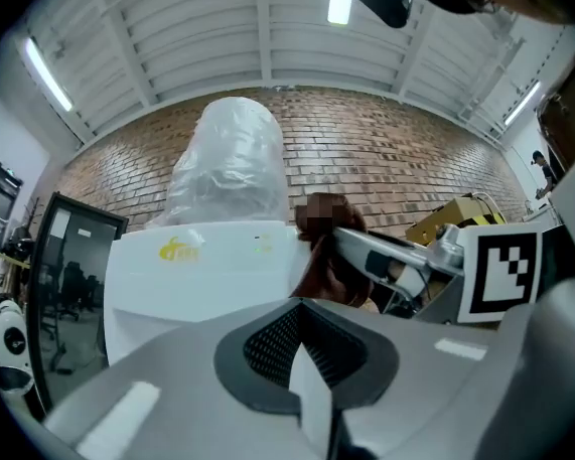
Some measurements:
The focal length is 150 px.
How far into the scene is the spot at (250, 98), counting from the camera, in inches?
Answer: 40 inches
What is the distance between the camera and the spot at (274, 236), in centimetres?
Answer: 16 centimetres
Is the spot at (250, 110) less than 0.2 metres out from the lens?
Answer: nope
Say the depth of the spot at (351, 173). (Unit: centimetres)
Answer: 72 centimetres
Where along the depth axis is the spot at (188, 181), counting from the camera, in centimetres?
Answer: 24 centimetres
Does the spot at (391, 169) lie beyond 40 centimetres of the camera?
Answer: yep
